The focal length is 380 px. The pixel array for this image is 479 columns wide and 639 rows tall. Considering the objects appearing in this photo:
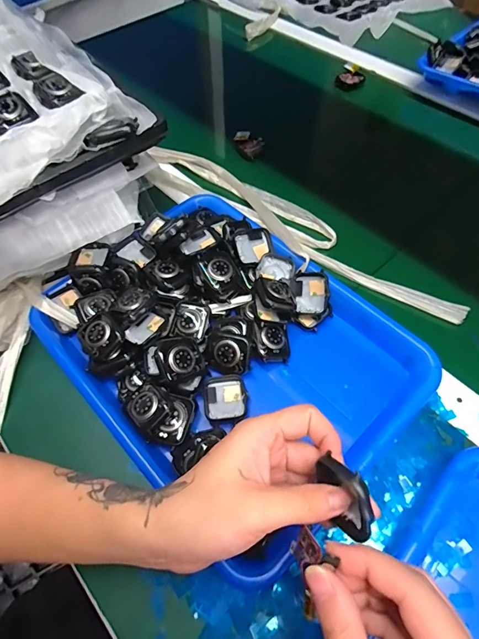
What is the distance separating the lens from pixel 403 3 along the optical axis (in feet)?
2.47

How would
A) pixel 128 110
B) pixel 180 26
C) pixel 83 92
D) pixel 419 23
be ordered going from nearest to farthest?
pixel 83 92 < pixel 128 110 < pixel 419 23 < pixel 180 26

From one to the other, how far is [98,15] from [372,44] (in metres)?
1.04

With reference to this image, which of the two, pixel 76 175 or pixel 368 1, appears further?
pixel 368 1

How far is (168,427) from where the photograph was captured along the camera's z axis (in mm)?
322

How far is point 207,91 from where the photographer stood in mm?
962

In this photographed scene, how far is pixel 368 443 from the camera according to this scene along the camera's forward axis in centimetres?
30.8

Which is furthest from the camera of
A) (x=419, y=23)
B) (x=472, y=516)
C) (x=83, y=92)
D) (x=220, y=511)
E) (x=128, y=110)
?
(x=419, y=23)

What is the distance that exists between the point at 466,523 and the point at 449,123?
57.4 centimetres

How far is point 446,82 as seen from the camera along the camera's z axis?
579 mm

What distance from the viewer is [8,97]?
13.24 inches

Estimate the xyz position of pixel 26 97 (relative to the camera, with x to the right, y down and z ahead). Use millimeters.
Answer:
(-193, -201, 346)

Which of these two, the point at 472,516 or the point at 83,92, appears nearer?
the point at 472,516

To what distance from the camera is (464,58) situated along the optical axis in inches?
22.34

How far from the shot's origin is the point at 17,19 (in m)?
0.39

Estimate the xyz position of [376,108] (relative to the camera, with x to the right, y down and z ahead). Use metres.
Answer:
(0.229, -0.352, 0.637)

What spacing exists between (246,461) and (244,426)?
0.02 meters

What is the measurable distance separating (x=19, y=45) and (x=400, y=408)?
49.3 cm

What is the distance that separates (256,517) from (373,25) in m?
0.85

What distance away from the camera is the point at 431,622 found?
167 millimetres

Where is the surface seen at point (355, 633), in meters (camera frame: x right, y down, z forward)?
(0.055, 0.149, 0.181)

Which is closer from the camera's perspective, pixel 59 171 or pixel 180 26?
pixel 59 171

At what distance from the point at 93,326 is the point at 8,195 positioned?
128 millimetres
